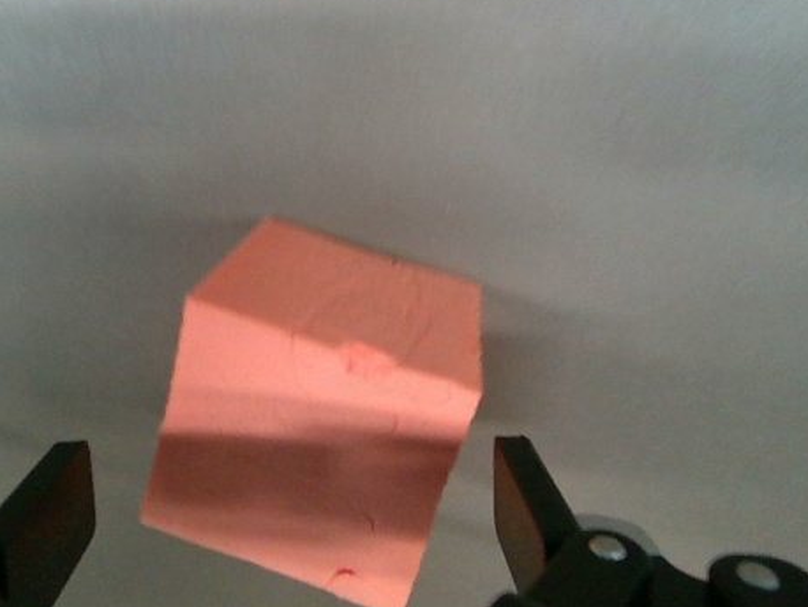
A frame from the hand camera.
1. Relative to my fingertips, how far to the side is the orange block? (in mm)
8 millimeters to the right.
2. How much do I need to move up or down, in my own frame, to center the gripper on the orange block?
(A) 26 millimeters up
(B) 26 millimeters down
(A) 26 millimeters up
